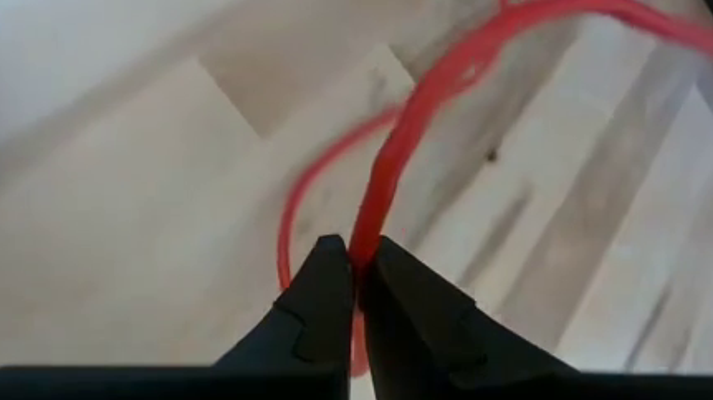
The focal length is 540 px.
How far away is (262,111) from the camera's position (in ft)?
0.677

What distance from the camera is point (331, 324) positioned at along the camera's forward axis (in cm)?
6.9

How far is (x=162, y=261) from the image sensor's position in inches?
7.00

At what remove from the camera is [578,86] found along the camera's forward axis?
328 millimetres

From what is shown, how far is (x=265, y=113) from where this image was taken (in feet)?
0.679

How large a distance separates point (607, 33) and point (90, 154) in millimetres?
324

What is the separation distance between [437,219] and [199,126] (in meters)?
0.117

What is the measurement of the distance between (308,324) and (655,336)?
0.326 metres

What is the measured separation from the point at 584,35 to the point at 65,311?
0.322 meters

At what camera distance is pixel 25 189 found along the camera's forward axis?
0.510 ft

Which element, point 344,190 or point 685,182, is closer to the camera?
point 344,190

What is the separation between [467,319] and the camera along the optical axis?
0.235 ft

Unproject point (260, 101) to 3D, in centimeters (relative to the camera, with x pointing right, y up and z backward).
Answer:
(-3.8, 3.9, -20.6)

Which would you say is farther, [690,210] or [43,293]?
[690,210]

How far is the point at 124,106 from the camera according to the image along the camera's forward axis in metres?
0.176

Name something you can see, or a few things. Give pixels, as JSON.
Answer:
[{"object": "red wire", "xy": [371, 232]}]

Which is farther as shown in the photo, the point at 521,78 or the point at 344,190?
the point at 521,78

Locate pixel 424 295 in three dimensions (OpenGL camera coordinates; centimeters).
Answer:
(0.9, -1.3, -7.9)
